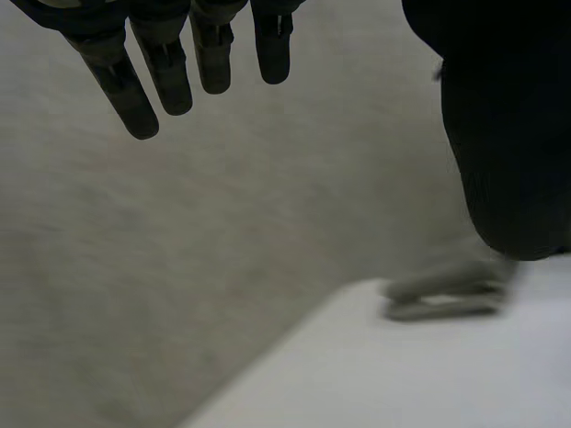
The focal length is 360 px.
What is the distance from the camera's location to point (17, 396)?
52.6 cm

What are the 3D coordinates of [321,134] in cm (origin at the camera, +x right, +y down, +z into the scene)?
(10.5, -23.4, 106.6)

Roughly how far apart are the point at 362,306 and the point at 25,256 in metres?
0.642

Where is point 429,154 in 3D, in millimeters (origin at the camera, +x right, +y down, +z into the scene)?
(568, -234, 1422)

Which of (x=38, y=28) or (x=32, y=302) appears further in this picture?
(x=38, y=28)

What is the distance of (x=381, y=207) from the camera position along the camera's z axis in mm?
1160

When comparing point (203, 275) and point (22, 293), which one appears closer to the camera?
point (22, 293)

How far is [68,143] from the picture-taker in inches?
25.52

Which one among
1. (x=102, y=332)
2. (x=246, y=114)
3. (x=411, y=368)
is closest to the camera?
(x=411, y=368)

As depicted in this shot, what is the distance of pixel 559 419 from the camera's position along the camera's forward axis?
0.337m

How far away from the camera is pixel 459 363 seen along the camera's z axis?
1.545 ft

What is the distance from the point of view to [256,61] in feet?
3.193

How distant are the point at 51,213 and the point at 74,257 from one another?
84mm

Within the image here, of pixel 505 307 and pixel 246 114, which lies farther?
pixel 246 114

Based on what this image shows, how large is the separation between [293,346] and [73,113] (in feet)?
2.075

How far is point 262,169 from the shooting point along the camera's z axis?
0.903m

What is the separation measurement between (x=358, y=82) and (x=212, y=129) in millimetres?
629

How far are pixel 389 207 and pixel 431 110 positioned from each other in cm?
59.0

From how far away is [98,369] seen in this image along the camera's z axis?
59.5 cm

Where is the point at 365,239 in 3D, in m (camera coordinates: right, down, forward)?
(0.239, 0.076, 1.078)

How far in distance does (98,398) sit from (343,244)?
26.54 inches

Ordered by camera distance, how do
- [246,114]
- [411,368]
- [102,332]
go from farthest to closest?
1. [246,114]
2. [102,332]
3. [411,368]

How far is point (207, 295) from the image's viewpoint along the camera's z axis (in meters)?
0.740
